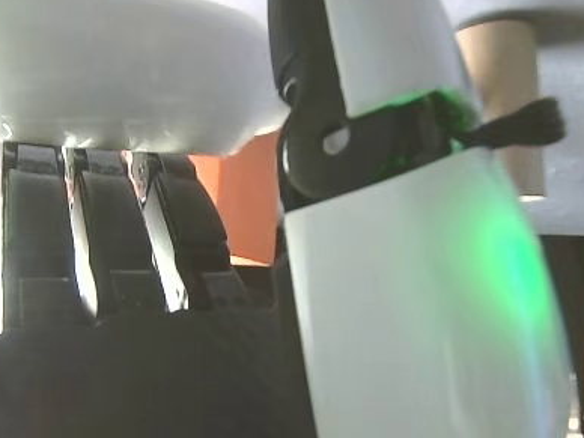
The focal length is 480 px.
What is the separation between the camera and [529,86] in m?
0.197

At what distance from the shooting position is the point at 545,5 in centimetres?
19.1

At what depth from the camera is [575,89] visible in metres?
0.257

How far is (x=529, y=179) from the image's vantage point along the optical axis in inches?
7.63

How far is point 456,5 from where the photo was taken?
0.191 metres
